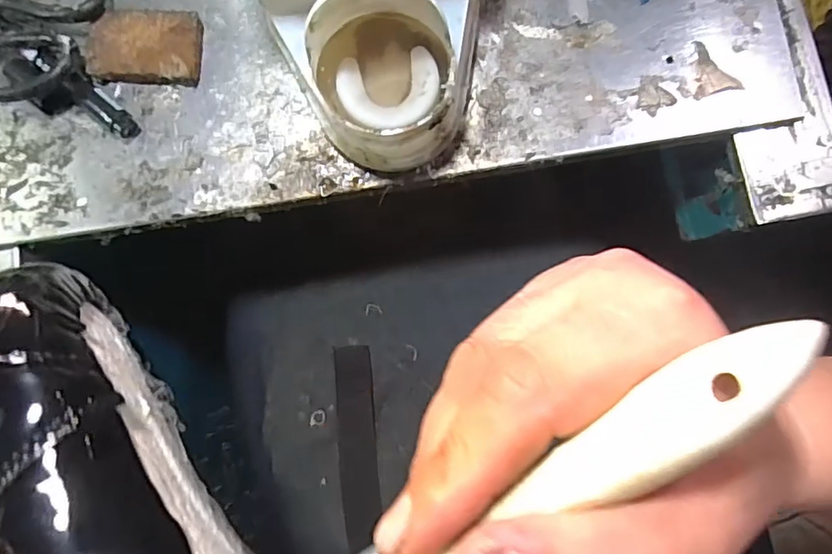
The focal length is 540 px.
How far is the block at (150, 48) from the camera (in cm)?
37.0
